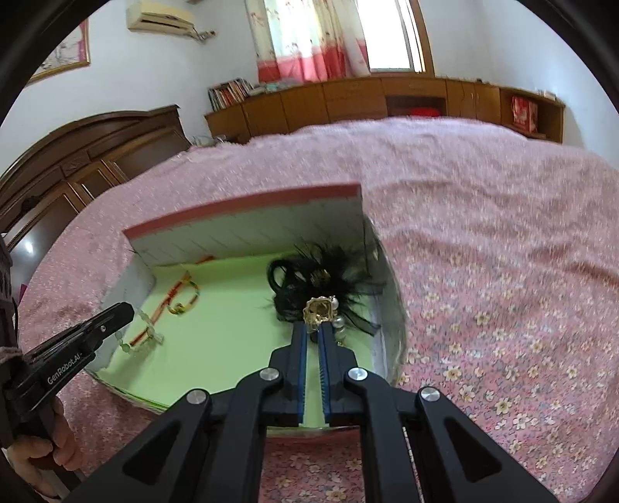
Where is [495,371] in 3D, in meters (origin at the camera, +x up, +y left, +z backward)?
(-0.065, -0.117, -0.106)

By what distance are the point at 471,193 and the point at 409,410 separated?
0.294 meters

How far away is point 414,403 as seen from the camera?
6.5cm

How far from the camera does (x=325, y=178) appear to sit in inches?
14.06

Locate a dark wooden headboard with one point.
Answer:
(77,155)

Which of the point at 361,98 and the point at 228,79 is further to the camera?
the point at 228,79

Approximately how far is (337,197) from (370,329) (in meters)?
0.100

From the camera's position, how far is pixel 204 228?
8.22 inches

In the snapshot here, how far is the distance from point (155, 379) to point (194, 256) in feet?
0.442

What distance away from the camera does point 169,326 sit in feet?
0.676

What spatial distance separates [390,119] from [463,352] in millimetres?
1151

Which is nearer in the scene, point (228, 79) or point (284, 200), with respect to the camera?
point (284, 200)

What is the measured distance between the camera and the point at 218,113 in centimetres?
178.3

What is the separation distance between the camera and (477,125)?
0.716 m

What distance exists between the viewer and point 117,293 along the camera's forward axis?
20.5 cm

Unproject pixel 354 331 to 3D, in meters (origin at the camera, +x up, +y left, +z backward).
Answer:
(-0.046, -0.032, -0.167)

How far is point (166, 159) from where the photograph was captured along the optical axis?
3.974 feet

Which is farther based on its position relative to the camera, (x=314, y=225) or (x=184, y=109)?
(x=184, y=109)
